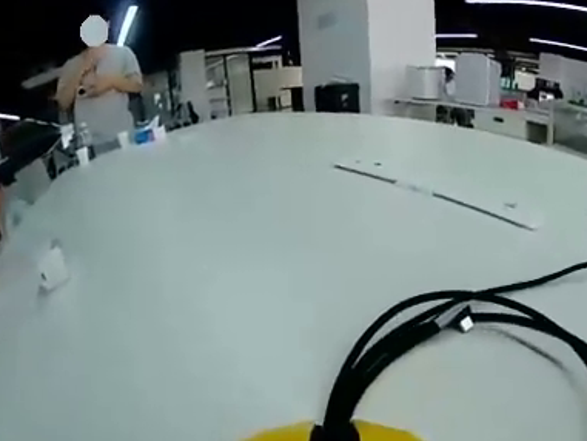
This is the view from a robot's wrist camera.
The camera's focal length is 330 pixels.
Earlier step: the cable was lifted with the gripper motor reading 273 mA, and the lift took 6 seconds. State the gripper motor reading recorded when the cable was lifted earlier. The gripper motor reading was 273 mA.
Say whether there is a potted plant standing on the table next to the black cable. No, there isn't.
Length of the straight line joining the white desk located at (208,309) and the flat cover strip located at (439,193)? 10.8 inches
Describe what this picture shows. A large white table in an office-like room holds a looped black cable, a long thin strip and a small white object, with a person in a light shirt standing at the far side.
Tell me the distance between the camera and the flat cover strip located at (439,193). 13.4 inches
